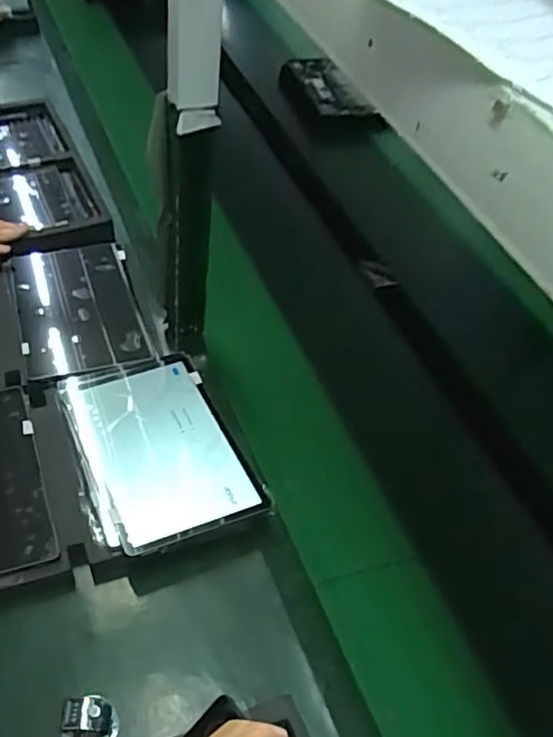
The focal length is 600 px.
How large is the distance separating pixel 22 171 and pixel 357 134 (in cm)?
72.0

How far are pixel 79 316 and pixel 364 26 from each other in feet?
1.826

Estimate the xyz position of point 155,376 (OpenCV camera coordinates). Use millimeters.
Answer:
(-159, 21, 767)

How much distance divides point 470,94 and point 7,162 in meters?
1.025

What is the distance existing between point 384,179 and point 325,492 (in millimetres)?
1012

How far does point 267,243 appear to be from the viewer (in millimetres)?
1473

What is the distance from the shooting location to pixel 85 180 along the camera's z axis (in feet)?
3.770

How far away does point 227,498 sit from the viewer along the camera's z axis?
2.090 feet

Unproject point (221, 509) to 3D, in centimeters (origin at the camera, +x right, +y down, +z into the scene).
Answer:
(-6.3, 15.7, 62.5)

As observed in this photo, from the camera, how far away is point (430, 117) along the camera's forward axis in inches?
15.07

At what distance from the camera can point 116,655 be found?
54.7cm

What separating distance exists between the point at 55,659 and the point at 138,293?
0.552 meters

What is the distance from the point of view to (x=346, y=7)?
42.1cm

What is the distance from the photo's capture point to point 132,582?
0.598 m

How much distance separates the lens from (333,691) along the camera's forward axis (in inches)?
21.01

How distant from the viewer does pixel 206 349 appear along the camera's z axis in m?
0.872

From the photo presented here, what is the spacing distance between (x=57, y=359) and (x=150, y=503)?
278 millimetres

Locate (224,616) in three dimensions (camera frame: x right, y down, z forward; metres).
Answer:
(-0.057, 0.263, 0.583)
